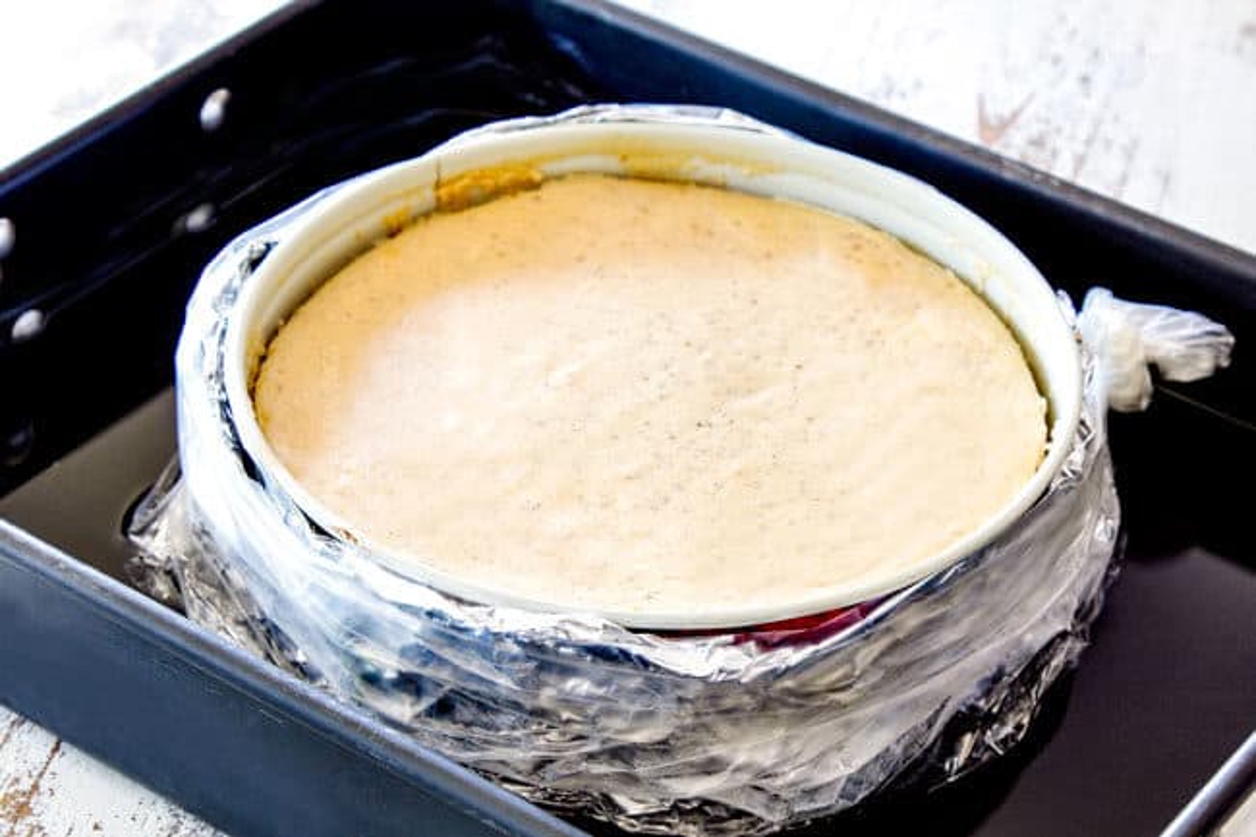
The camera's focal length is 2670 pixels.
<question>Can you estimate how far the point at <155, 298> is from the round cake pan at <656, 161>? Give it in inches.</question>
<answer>6.3</answer>
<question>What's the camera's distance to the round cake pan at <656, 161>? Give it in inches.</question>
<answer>31.5</answer>
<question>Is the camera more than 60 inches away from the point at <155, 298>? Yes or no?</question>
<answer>no</answer>
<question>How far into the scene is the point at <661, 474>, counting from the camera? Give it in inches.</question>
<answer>27.8</answer>
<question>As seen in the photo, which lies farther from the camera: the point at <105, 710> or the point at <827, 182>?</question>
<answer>point at <827, 182></answer>
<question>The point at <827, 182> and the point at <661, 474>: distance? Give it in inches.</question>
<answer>5.0</answer>
